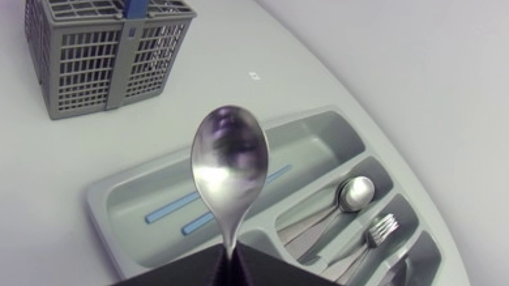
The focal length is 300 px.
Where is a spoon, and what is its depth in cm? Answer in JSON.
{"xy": [230, 167], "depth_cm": 10.1}
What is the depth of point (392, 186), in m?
0.364
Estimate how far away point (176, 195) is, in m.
0.280
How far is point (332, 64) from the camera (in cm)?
64.8
